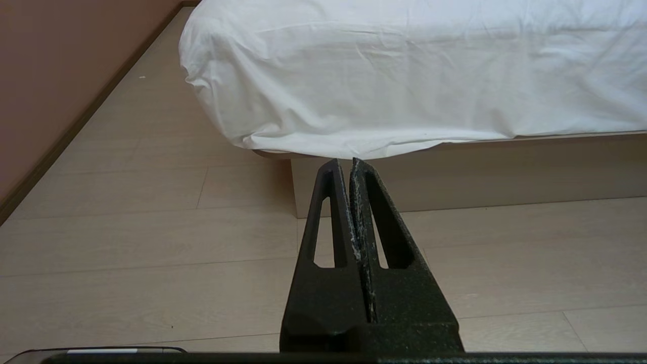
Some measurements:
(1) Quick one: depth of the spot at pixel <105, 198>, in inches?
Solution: 40.4 inches
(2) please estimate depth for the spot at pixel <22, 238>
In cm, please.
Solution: 91.5 centimeters
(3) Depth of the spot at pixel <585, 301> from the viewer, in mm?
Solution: 764 millimeters
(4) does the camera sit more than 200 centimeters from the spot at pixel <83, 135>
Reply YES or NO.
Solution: NO
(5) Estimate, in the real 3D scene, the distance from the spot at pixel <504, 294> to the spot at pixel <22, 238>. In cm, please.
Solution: 129.0 centimeters
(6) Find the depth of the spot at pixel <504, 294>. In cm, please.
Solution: 78.0 centimeters
